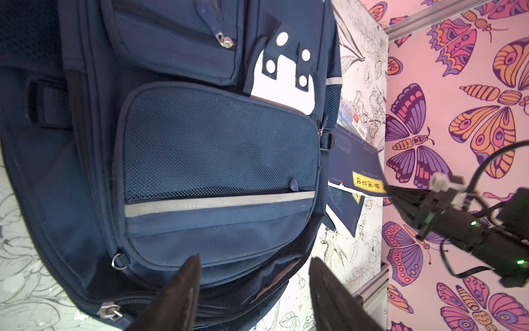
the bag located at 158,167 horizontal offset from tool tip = 76 millimeters to the left
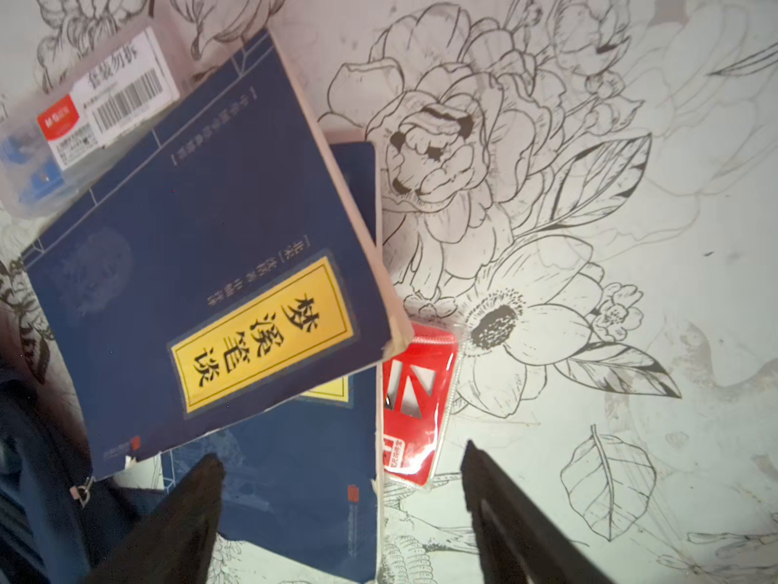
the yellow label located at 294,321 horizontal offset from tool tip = 17 millimeters to the left
